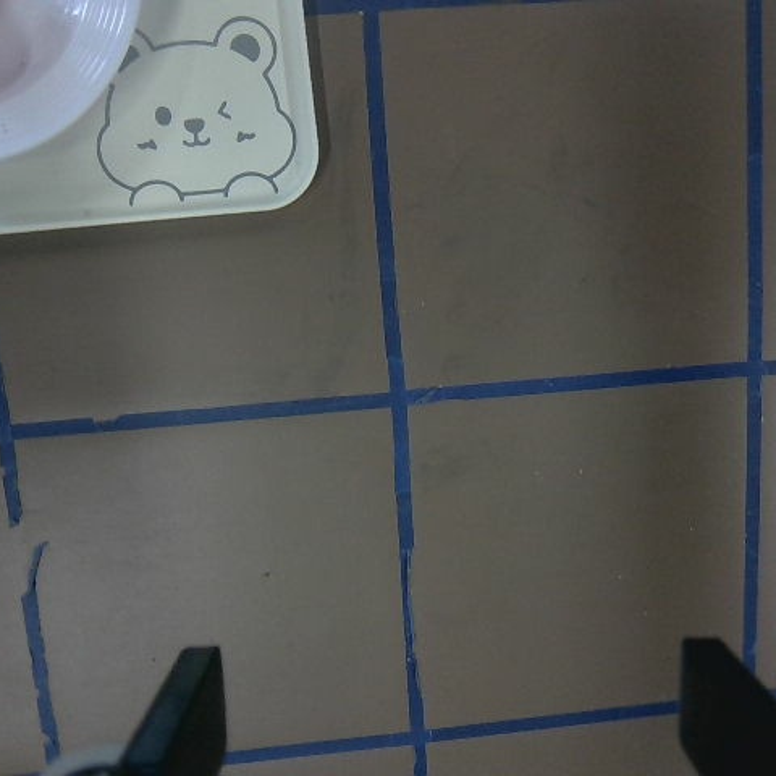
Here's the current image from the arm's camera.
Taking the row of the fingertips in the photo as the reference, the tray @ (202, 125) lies above it.
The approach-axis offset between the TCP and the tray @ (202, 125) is 12.0 in.
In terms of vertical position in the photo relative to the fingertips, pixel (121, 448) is further up.
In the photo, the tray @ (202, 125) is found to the left of the gripper.
